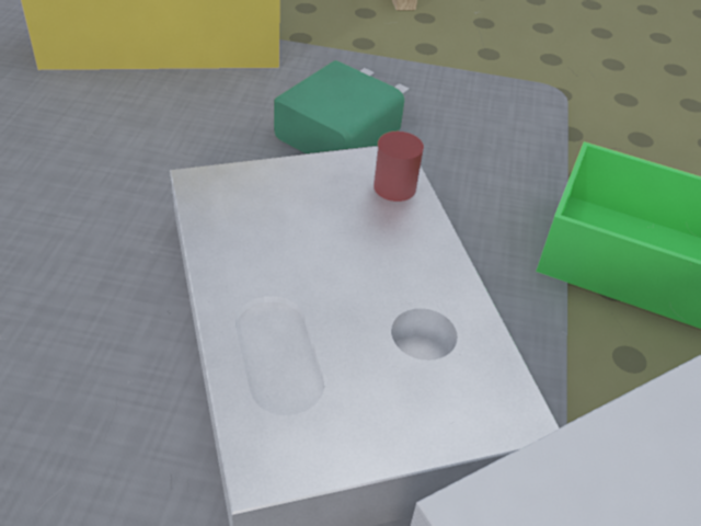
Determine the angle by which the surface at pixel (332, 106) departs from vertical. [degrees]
90°
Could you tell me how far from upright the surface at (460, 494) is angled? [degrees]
90°
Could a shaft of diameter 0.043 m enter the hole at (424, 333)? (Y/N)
N
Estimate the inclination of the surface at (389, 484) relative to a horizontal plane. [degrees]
89°
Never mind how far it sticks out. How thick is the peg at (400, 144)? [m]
0.018 m
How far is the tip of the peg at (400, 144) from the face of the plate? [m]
0.022 m
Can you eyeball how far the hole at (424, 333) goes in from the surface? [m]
0.015 m
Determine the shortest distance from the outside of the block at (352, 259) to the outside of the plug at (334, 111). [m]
0.016 m
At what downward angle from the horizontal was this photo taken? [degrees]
45°
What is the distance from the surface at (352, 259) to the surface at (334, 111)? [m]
0.100 m
